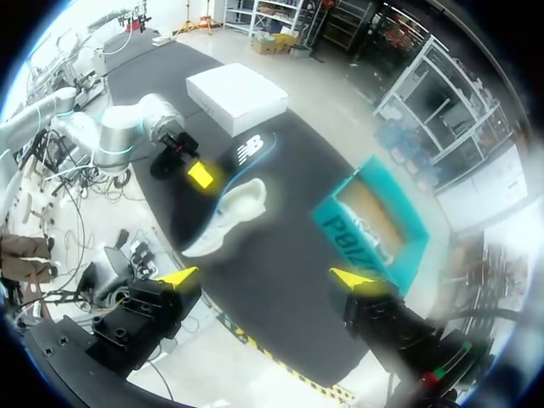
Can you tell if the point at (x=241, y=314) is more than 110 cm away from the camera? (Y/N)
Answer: N
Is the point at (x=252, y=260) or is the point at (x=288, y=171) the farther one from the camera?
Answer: point at (x=288, y=171)
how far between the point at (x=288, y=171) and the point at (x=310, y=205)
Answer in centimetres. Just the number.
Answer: 14
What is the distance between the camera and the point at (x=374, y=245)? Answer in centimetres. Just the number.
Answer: 45
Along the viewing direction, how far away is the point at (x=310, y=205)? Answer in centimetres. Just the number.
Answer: 59
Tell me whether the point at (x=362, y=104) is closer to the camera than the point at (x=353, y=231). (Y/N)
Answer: N
